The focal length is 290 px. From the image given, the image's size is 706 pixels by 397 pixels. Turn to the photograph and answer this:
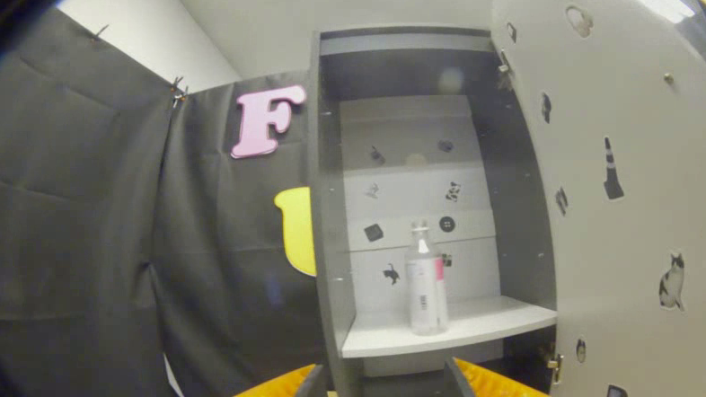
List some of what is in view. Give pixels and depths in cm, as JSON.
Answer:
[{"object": "cabinet shelf", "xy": [466, 330], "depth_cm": 39.4}, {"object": "open cabinet", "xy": [432, 253], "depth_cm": 44.0}]

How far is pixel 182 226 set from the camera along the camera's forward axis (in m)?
0.949

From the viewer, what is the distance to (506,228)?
0.587 meters

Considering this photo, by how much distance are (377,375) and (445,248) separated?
409 mm

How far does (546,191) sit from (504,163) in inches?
7.77

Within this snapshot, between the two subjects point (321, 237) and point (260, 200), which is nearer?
point (321, 237)

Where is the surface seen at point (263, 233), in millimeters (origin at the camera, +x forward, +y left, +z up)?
(937, 305, -128)

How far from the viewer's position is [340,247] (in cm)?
55.6

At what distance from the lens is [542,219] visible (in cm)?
42.5

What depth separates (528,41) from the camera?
1.145 ft

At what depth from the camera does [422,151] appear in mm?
745

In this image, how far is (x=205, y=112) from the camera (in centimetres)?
113.1

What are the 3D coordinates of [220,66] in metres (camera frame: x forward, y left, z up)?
(2.279, 1.290, 1.439)

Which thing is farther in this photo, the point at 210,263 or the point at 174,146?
the point at 174,146

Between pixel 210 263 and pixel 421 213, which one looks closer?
pixel 421 213

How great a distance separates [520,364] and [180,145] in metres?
1.444

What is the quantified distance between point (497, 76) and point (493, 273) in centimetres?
53.9

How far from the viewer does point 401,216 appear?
703 mm
